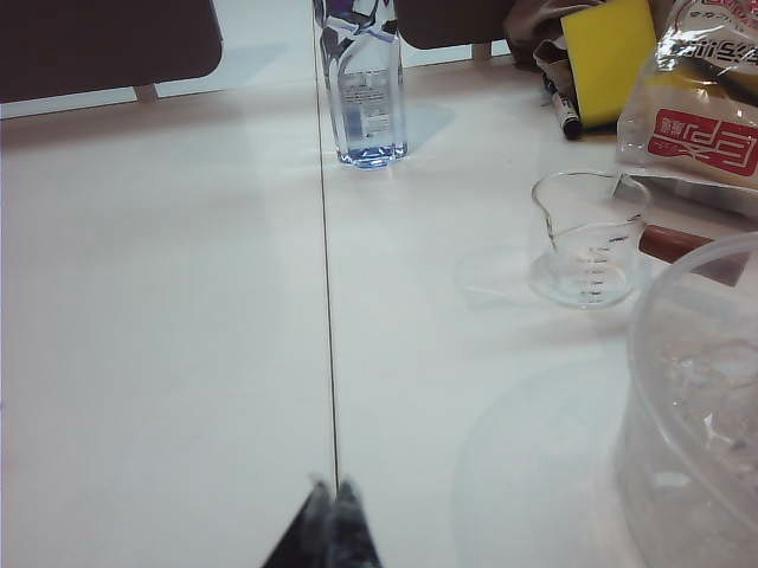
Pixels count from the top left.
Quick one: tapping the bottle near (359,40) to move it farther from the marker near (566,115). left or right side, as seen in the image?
Right.
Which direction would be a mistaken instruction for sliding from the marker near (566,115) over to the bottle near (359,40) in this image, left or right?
Right.
